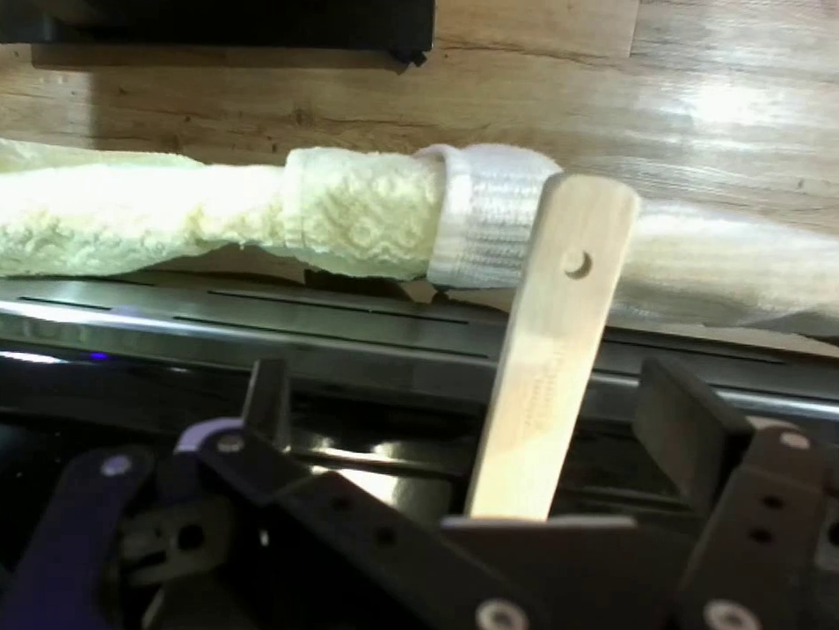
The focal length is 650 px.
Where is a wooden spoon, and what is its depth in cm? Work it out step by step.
Pixel: (553, 352)
Opposite edges: (505, 338), (594, 363)
Span in the image = √((594 − 505)² + (363 − 338)²) = 92 px
Real span ≈ 2.5 cm
Depth = focal length × real span ÷ span in the image = 650 × 2.5 ÷ 92 = 17.7 cm
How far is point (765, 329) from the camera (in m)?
0.295
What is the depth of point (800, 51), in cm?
101.9
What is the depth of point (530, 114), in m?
1.058
